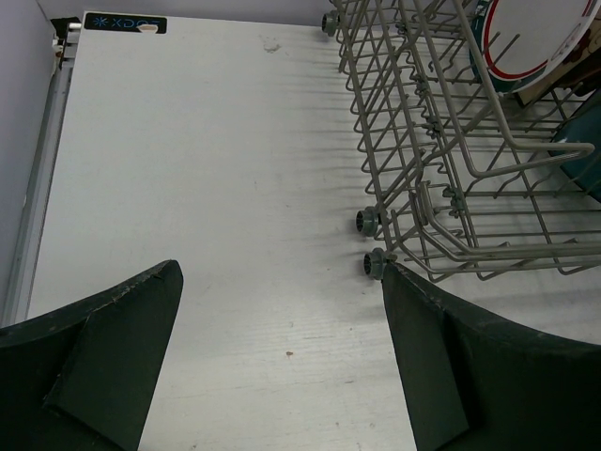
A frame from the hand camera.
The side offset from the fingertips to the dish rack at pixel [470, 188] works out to 22.3 cm right.
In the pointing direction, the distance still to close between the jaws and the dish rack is 24.7 cm.
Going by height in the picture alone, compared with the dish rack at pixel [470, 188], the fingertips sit lower.
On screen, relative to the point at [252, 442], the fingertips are higher.
